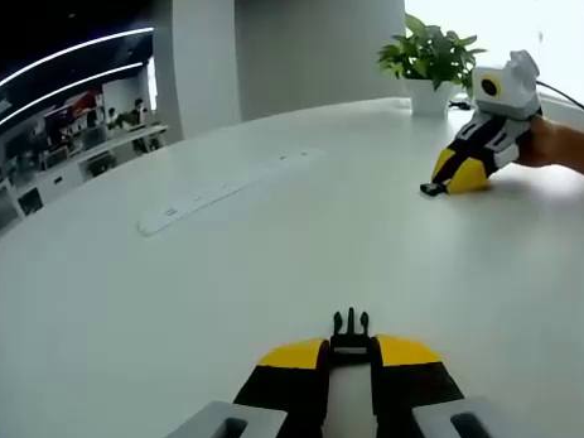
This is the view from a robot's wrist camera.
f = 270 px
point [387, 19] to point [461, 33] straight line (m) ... 0.62
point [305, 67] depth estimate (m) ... 2.35
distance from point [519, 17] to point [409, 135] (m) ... 2.00
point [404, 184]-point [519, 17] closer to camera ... point [404, 184]
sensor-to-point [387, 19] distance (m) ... 1.66
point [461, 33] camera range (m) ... 1.43
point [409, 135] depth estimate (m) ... 0.51
